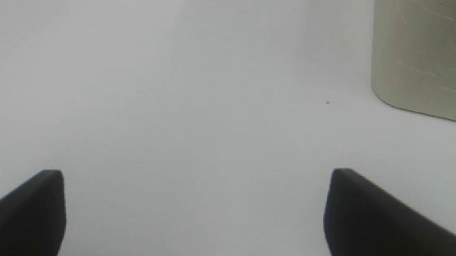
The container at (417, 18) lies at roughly 363 millimetres from the camera.
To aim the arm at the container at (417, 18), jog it 201 millimetres right and 4 millimetres up.
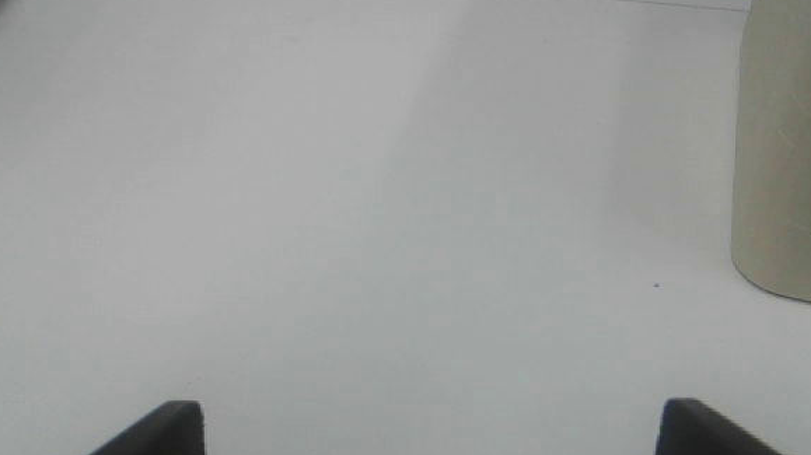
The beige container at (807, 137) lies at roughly 365 millimetres from the camera.
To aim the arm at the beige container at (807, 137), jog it 200 millimetres right and 5 millimetres up.
